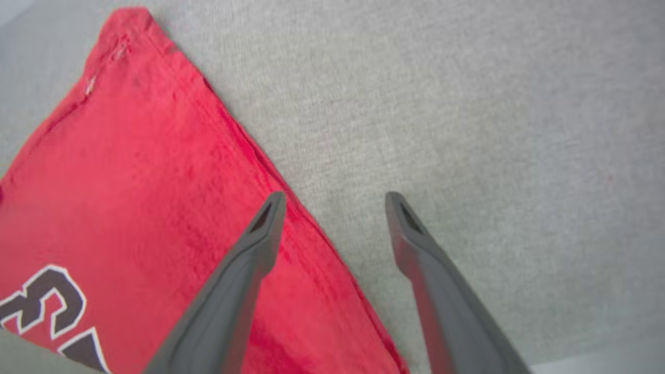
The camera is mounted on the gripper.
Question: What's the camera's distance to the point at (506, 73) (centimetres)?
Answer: Depth: 13.3 centimetres.

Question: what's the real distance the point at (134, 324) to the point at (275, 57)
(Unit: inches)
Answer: approx 7.7 inches

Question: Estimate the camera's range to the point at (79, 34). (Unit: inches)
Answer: It's roughly 8.6 inches from the lens.

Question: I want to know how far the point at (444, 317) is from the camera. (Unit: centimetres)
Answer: Close to 6.0 centimetres.

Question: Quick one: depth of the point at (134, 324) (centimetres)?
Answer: It's roughly 15.7 centimetres from the lens.

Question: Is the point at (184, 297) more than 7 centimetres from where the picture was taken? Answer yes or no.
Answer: Yes

